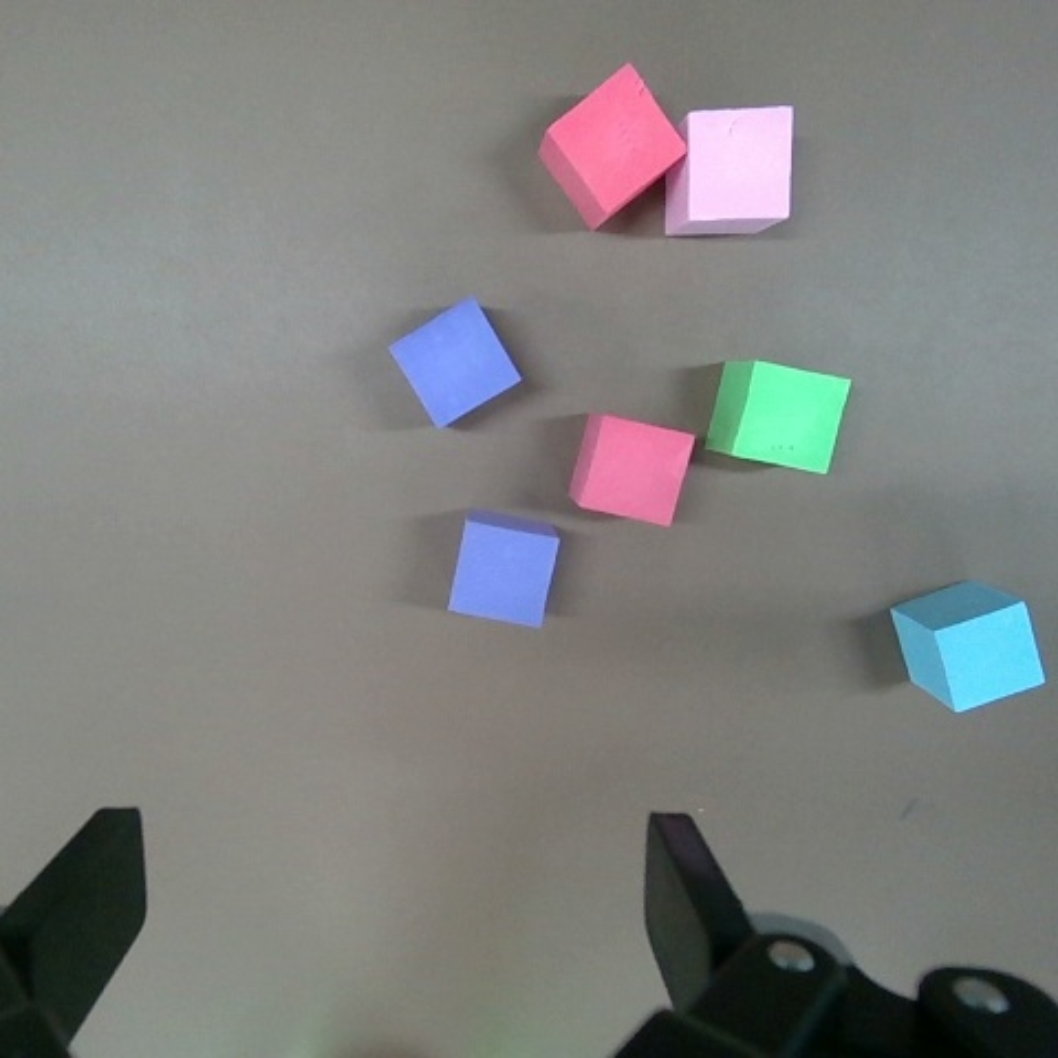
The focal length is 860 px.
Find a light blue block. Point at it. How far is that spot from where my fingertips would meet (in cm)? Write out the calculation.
Where the fingertips would meet: pixel (394, 861), depth ≈ 16.4 cm
Light blue block: pixel (457, 364), depth ≈ 52.6 cm
Forward = object depth - fingertip depth = 52.6 - 16.4 = 36.2 cm
Right of the fingertips ≈ 1.6 cm
Down from the fingertips ≈ -16.9 cm
Distance = sqrt(forward^2 + right^2 + down^2) = sqrt(36.2^2 + 1.6^2 + (-16.9)^2) = 40.0 cm
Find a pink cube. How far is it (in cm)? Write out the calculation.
Position in the image: (613, 144)
Edges: (577, 104), (642, 188)
Size in the image = sqrt((642 - 577)^2 + (188 - 104)^2) = 106 px
Actual size ≈ 6.1 cm
Distance = focal length * actual size / size in the image = 860 * 6.1 / 106 = 49.5 cm
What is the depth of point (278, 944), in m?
0.665
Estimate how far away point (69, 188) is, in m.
0.566
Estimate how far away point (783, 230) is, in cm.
56.5
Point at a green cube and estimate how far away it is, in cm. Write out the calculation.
Position in the image: (776, 417)
Edges: (716, 402), (839, 428)
Size in the image = sqrt((839 - 716)^2 + (428 - 402)^2) = 126 px
Actual size ≈ 7.8 cm
Distance = focal length * actual size / size in the image = 860 * 7.8 / 126 = 53.2 cm
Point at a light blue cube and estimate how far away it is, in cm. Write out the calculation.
Position in the image: (966, 633)
Edges: (950, 586), (988, 701)
Size in the image = sqrt((988 - 950)^2 + (701 - 586)^2) = 121 px
Actual size ≈ 8.2 cm
Distance = focal length * actual size / size in the image = 860 * 8.2 / 121 = 58.3 cm
